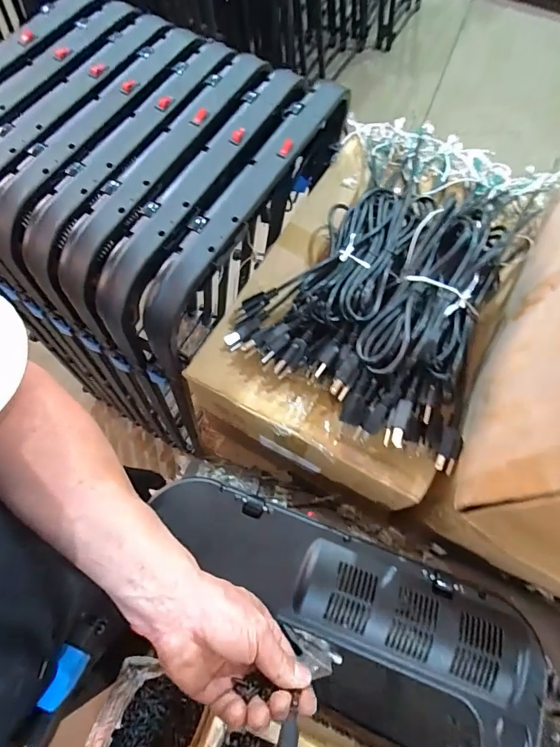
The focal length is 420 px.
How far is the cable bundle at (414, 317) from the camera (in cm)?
53.5
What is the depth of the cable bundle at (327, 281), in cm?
58.2
